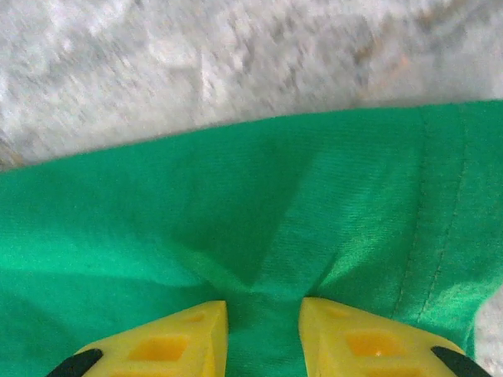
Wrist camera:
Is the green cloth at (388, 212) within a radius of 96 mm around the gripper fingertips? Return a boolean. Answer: True
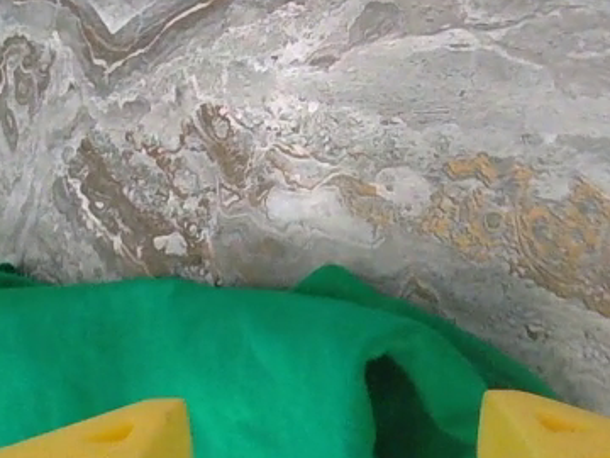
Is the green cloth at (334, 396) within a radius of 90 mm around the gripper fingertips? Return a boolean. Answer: True
